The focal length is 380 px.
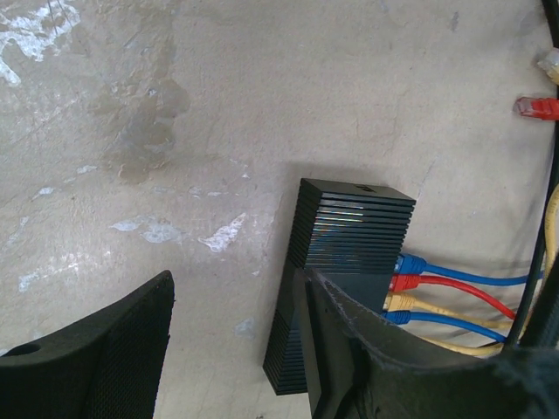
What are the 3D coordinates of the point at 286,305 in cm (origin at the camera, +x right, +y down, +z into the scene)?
(0.4, 6.1, 23.8)

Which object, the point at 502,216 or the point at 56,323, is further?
the point at 502,216

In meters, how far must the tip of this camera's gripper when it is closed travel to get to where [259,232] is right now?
0.09

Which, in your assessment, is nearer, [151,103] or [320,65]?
[151,103]

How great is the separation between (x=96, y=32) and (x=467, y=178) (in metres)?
0.25

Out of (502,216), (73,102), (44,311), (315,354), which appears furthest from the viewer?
(502,216)

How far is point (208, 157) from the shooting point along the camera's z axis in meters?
0.21

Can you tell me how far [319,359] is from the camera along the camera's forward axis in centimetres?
11.9

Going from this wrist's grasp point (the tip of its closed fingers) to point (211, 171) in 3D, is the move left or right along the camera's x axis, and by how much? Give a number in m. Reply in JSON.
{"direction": "left", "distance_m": 0.023}

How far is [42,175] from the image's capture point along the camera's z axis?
17.9cm

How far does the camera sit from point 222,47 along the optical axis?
190 mm

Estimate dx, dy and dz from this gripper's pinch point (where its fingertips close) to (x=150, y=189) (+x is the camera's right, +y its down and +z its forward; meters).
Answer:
(-0.054, -0.036, 0.052)

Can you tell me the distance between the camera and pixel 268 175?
0.22m

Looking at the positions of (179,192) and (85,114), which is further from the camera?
(179,192)

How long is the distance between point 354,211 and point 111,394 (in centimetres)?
16.4

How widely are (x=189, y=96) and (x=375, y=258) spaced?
0.472 feet

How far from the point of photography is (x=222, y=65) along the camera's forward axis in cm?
19.3

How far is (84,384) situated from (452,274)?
10.96 inches

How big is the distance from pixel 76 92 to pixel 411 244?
23.5cm

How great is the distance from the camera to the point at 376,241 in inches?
9.03

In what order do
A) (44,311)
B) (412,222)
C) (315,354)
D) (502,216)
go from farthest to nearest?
(502,216) → (412,222) → (44,311) → (315,354)

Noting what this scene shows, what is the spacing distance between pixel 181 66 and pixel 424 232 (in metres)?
0.20

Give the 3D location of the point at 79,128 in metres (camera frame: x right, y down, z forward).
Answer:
(-0.098, -0.040, 0.178)

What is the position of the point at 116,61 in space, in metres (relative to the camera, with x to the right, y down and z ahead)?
(-0.078, -0.071, 0.175)

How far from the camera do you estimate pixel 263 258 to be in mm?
238

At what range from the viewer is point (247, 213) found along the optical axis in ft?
0.74

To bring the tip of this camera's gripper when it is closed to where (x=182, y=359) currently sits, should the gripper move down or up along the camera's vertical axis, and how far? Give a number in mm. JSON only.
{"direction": "down", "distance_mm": 72}
